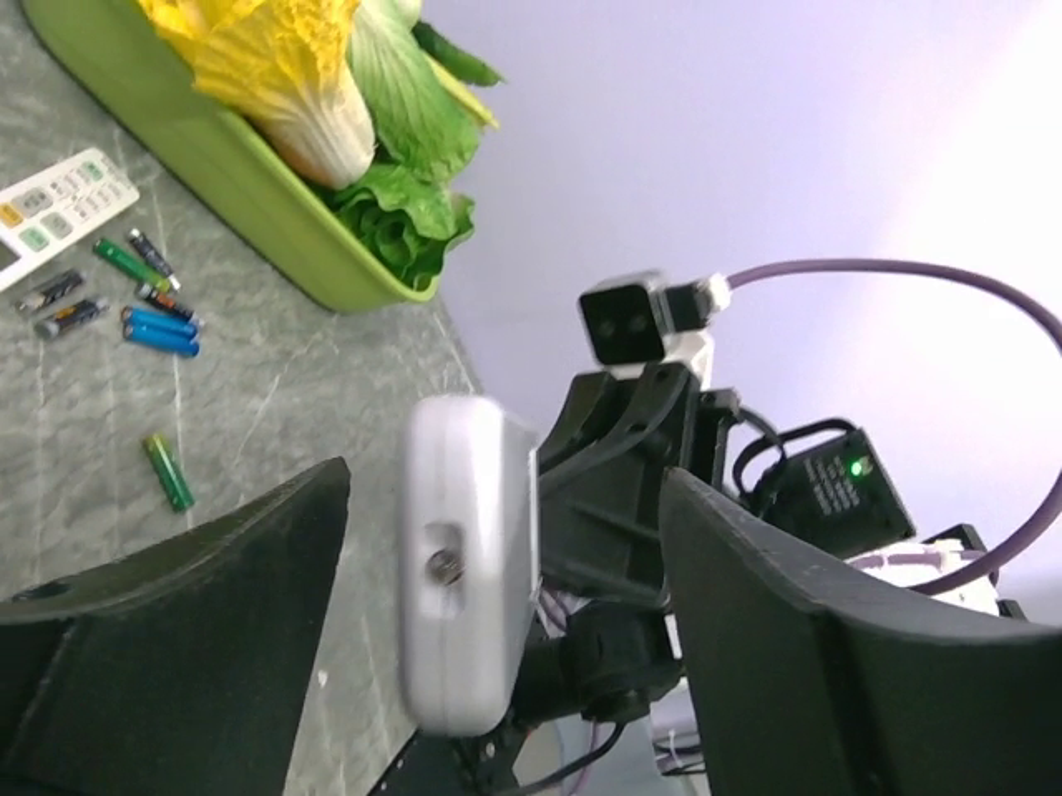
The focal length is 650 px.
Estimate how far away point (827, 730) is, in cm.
6.6
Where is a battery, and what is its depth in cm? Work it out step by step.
Pixel: (156, 448)
Opposite edges: (151, 435), (186, 510)
Span in the image = √((186 − 151)² + (510 − 435)²) = 83 px
True span ≈ 4.4 cm
Depth = focal length × true span ÷ span in the image = 650 × 4.4 ÷ 83 = 34.5 cm
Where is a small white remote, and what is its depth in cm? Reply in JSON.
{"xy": [57, 206], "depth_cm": 33.6}
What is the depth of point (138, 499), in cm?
33.1
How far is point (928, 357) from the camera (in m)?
0.684
